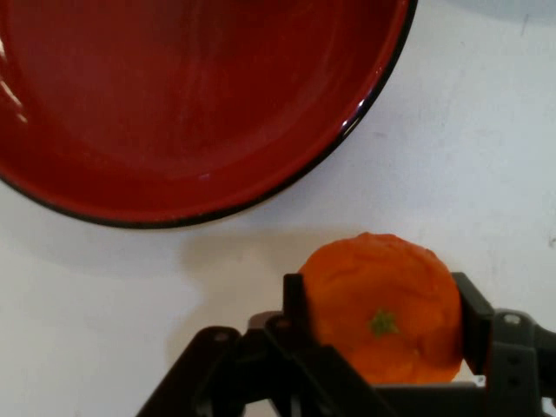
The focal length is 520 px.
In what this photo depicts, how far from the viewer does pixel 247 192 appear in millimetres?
243

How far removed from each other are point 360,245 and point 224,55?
0.500 ft

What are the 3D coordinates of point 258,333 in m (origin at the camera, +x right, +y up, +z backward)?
(-0.005, -0.034, -0.141)

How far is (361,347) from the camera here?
0.151 metres

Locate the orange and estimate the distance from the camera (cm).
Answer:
(382, 317), 15.0 cm

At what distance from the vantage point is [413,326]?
14.9 cm

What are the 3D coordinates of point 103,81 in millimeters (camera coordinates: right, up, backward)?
(-93, 68, -283)

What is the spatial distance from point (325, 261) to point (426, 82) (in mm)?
140

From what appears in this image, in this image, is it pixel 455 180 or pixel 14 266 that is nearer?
pixel 455 180

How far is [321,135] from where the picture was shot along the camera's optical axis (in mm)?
245

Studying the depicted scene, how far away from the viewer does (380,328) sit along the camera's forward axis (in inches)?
5.91

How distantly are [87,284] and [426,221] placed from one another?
0.593 ft

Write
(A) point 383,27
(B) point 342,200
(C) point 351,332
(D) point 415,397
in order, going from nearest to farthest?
(D) point 415,397 < (C) point 351,332 < (A) point 383,27 < (B) point 342,200

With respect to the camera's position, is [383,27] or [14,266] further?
[14,266]

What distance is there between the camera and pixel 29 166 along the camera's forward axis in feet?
0.849

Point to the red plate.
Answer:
(175,104)

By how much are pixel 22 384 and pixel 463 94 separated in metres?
0.278

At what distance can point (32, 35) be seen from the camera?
28.5 centimetres

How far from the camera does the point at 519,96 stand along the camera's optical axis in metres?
0.258
